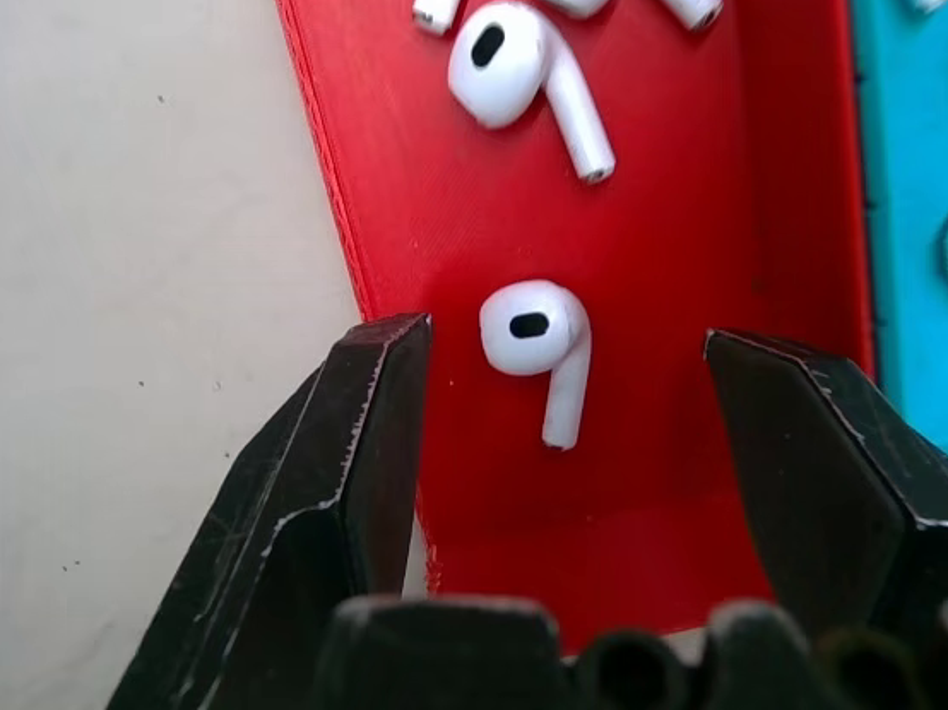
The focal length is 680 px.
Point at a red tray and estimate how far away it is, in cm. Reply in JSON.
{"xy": [728, 214], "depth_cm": 11.9}
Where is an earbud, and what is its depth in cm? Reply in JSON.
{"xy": [534, 324], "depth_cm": 10.9}
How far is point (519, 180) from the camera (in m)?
0.116
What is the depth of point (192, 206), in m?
0.115
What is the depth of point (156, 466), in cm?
12.1
